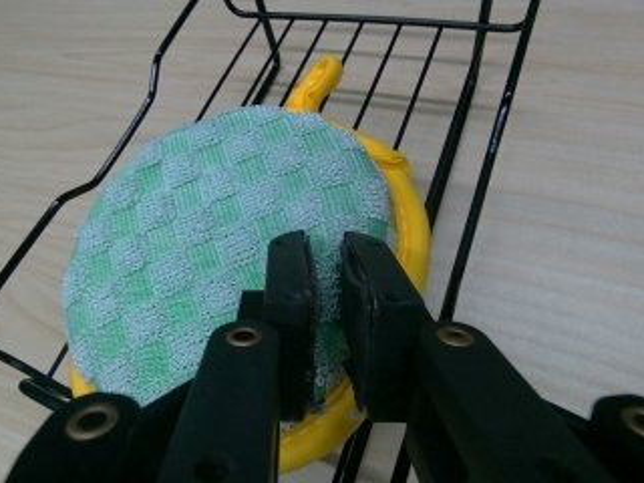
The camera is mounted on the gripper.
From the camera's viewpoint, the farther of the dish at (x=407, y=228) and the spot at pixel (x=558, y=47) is the spot at pixel (x=558, y=47).
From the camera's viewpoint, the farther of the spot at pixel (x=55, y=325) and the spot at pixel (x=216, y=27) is the spot at pixel (x=216, y=27).
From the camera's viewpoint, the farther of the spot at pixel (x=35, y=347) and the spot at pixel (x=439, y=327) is the spot at pixel (x=35, y=347).
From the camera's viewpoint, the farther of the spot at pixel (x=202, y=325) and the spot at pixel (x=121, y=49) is the spot at pixel (x=121, y=49).
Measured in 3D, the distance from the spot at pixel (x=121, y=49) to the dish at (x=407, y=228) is 26.3 centimeters.
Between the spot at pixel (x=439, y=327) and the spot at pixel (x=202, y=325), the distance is 5.0 centimeters.
